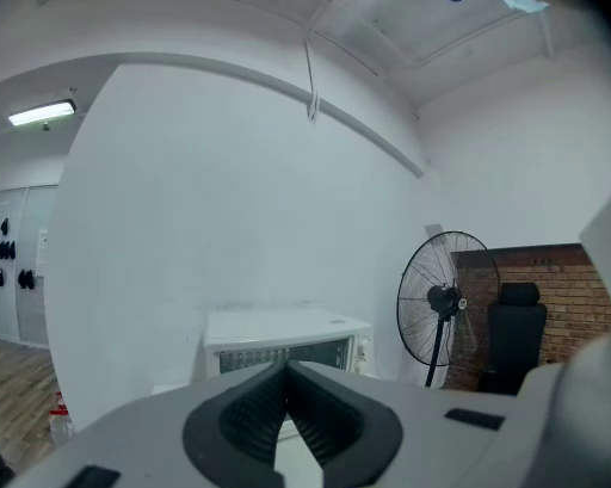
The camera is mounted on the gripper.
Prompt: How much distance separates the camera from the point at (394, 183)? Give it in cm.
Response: Roughly 126.0 centimeters.

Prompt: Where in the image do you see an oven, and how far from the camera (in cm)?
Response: (279, 341), 32.0 centimeters

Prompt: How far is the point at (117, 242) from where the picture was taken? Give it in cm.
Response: Roughly 38.8 centimeters.

